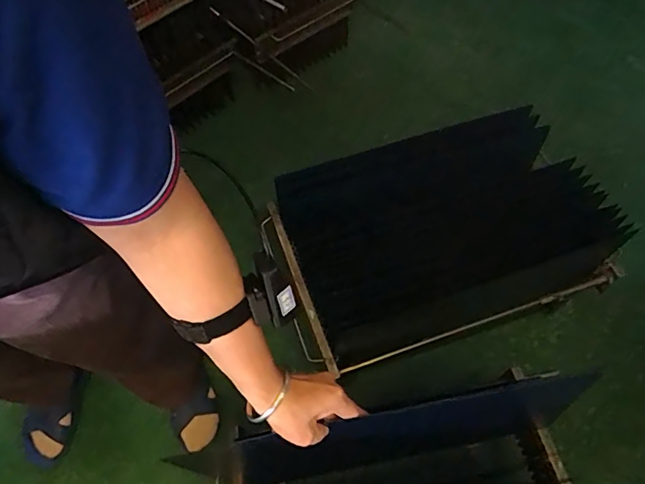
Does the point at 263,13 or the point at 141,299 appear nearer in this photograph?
the point at 141,299

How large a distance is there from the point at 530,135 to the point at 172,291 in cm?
93.8

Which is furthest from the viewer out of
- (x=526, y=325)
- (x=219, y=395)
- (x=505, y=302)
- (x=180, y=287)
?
(x=526, y=325)

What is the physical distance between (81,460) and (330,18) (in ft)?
4.951

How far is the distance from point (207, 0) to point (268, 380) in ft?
4.387

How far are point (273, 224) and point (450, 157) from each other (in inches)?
15.90

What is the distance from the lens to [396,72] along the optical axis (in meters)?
1.708

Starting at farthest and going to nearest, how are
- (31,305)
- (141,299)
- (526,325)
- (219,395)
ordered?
(526,325) → (219,395) → (141,299) → (31,305)

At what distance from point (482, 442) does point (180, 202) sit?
26.04 inches

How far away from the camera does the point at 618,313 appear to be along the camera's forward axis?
1.162 meters

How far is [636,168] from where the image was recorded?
1556 mm

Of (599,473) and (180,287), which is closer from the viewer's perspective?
(180,287)

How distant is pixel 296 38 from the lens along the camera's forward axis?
5.161 ft

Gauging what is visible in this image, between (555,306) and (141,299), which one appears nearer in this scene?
(141,299)

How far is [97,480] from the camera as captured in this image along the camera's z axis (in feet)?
3.219

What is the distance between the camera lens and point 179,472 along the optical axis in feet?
3.192

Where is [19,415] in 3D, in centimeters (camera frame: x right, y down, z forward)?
(-69.6, 39.8, 106.9)

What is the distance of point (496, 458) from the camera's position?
740 mm

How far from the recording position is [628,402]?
3.380 feet

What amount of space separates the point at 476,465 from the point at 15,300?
692 millimetres

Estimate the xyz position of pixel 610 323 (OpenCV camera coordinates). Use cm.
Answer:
(71.2, 20.1, 114.9)

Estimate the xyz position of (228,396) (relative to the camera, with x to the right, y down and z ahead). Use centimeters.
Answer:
(-21.1, 34.6, 103.9)

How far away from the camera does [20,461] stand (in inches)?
40.01
